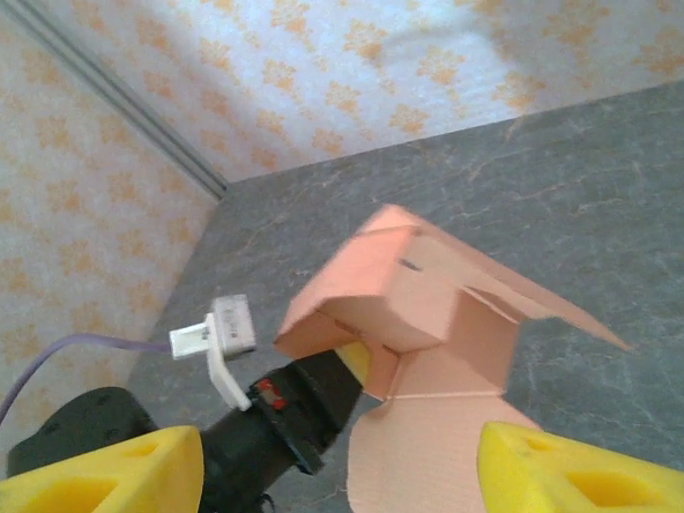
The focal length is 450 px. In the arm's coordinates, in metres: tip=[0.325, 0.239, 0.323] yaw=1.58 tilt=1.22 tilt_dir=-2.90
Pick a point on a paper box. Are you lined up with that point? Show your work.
Paper box: pixel (438, 311)
Spot straight below the gripper: below the picture
Gap right in the picture ≈ -0.006 m
Gap up in the picture ≈ 0.098 m
Picture right, in the arm's axes = (cos(yaw), sin(yaw)) = (cos(1.58), sin(1.58)) = (-0.009, 1.000)
Picture up, in the arm's axes = (-sin(yaw), cos(yaw)) = (-1.000, -0.009)
Move = gap right × picture right + gap up × picture up = -0.006 × (-0.009, 1.000) + 0.098 × (-1.000, -0.009) = (-0.098, -0.007) m
Goal = tip + move = (0.325, 0.239) + (-0.098, -0.007) = (0.227, 0.232) m
Distance to move = √((-0.098)² + (-0.007)²) = 0.098 m
Lined up (within 0.02 m)? 0.098 ≥ 0.02, so no
